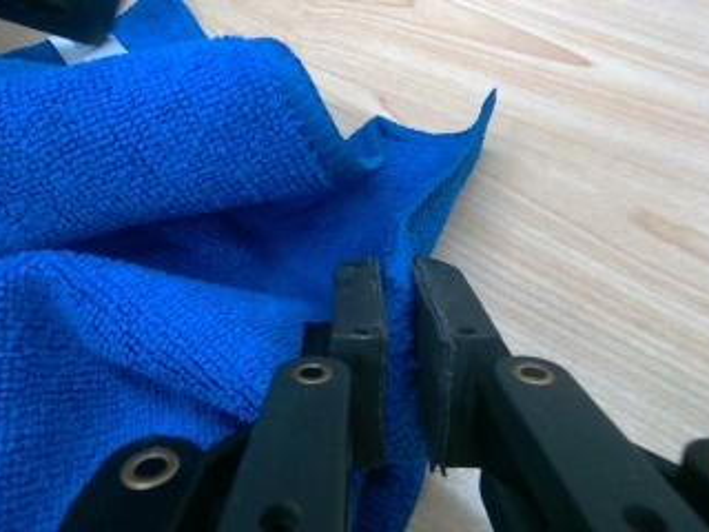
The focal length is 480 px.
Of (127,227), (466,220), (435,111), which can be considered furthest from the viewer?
(435,111)

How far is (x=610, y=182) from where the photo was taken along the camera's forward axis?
0.147 meters

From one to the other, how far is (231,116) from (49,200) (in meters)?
0.043

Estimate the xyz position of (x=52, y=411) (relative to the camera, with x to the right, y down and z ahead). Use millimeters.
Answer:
(-58, 28, 92)

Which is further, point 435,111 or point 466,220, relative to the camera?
point 435,111

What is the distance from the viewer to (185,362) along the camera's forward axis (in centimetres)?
9.1

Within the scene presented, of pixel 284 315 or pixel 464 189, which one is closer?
pixel 284 315

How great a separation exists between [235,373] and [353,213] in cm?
5.9

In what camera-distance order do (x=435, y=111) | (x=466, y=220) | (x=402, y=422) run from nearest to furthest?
(x=402, y=422) < (x=466, y=220) < (x=435, y=111)

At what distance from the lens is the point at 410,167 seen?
0.473 feet

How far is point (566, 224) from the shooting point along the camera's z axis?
0.141 metres

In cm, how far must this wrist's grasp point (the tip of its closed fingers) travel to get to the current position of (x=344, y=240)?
2.4

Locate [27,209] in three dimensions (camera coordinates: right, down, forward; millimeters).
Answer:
(-70, -12, 102)

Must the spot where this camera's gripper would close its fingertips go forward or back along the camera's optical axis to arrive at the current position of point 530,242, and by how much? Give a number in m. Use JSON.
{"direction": "forward", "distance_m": 0.027}

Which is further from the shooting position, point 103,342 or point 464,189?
point 464,189

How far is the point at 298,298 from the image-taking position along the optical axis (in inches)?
4.78

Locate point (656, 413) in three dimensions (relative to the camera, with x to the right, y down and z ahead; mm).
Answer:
(73, 36, 116)

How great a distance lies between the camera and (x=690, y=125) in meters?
0.154

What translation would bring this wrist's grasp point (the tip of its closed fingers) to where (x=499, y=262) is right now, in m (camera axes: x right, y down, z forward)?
(0.033, -0.007, 0.025)

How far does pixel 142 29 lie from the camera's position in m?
0.191

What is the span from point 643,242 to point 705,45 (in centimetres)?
8.9

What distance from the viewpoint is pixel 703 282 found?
0.130 metres

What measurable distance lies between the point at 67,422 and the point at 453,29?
17.7 cm

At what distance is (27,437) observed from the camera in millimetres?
88

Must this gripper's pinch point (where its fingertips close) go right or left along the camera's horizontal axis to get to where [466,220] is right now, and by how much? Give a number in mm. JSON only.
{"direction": "right", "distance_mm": 25}

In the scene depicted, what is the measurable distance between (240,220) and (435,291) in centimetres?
6.9
